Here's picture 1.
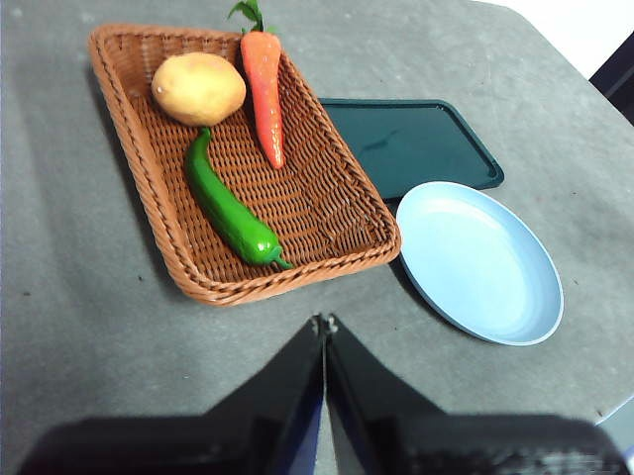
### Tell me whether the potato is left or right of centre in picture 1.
left

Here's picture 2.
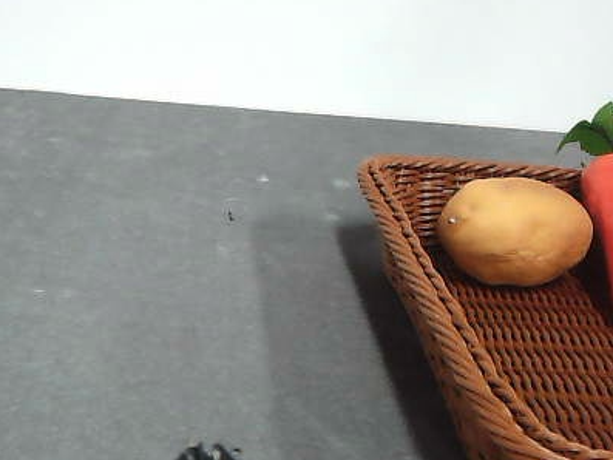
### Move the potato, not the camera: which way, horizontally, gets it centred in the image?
left

